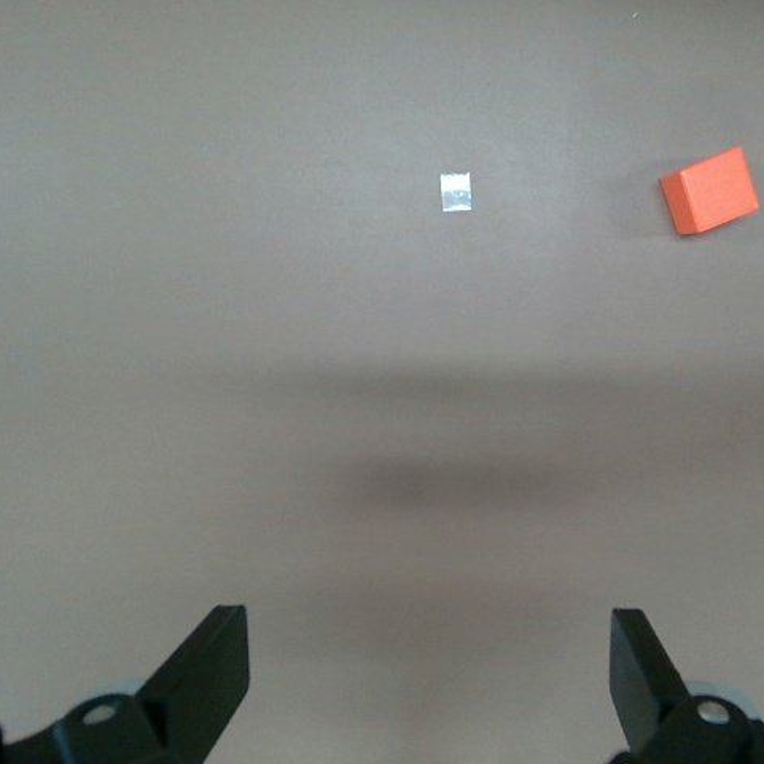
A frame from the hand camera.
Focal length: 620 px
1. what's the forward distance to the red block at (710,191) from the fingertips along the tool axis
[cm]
about 32cm
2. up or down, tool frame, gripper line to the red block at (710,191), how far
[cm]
up by 18cm
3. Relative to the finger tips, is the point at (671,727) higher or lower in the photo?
lower
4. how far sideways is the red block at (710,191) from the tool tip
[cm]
right by 19cm
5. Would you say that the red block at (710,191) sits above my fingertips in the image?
yes
